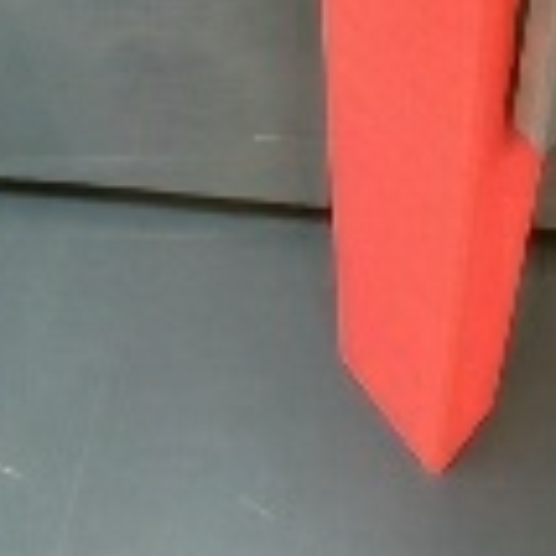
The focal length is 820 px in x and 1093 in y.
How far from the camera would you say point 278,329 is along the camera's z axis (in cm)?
25.1

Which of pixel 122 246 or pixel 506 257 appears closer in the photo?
pixel 506 257

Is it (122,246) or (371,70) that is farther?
(122,246)

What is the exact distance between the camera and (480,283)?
0.547 feet

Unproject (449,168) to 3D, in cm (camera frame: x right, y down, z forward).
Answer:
(3.0, -1.4, 14.0)

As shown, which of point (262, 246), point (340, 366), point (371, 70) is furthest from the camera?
point (262, 246)

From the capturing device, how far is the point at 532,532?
215 millimetres

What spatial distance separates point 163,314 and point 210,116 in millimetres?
48

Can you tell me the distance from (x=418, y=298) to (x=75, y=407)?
0.377 feet

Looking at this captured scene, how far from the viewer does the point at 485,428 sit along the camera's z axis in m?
0.229

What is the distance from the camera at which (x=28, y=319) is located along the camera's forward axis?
26.2 cm

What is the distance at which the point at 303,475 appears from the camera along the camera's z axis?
23.0cm

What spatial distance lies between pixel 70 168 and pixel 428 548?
14.3 cm

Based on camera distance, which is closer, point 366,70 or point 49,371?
point 366,70

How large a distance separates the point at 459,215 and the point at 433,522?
94 millimetres

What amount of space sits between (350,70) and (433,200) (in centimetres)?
2.4

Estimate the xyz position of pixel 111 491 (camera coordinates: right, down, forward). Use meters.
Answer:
(-0.044, 0.043, 0.235)

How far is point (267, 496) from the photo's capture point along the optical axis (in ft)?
0.752

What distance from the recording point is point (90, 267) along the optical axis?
0.879 feet

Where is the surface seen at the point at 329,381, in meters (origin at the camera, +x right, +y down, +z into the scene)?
(0.016, 0.022, 0.241)

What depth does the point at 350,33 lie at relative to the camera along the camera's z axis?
0.146 meters

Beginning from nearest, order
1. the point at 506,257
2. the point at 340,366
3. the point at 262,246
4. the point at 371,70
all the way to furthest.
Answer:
the point at 371,70 < the point at 506,257 < the point at 340,366 < the point at 262,246

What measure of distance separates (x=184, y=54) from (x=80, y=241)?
5.7 centimetres
